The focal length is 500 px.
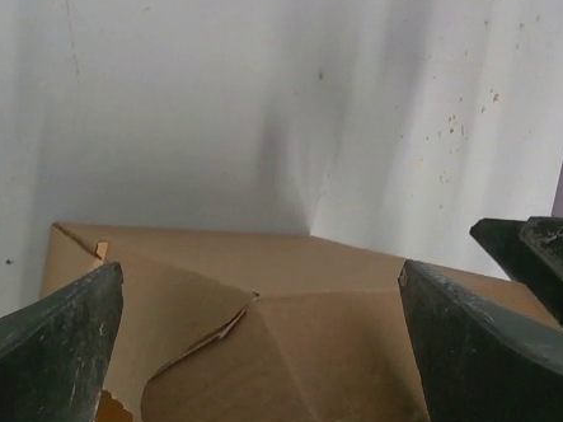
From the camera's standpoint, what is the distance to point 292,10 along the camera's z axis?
292 mm

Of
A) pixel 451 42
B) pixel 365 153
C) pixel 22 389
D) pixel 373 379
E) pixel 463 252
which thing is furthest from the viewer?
pixel 463 252

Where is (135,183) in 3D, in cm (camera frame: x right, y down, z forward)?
(-7.5, -1.4, 24.8)

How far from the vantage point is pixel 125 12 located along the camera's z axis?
0.223 meters

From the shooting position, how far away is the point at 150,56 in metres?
0.237

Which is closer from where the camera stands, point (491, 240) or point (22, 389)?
point (22, 389)

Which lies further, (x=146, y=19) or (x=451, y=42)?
(x=451, y=42)

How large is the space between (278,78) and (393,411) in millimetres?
216

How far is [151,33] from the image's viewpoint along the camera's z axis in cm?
23.5

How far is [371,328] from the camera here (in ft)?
0.477

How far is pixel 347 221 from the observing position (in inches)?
14.84

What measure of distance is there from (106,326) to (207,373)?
0.102 feet

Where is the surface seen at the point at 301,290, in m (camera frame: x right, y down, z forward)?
(0.005, 0.022, 0.139)

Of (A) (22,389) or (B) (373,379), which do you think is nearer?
(A) (22,389)

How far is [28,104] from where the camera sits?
20.5 cm

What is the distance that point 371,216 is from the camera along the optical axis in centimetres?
39.8

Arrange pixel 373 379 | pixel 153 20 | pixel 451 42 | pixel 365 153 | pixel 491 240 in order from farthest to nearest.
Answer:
pixel 451 42, pixel 365 153, pixel 491 240, pixel 153 20, pixel 373 379

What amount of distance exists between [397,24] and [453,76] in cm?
9.9

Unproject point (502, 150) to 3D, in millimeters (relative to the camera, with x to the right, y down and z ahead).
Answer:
(239, -66, 542)

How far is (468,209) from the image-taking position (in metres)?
0.516

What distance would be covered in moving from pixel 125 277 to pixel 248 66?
0.156 metres

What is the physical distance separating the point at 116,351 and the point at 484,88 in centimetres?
43.9
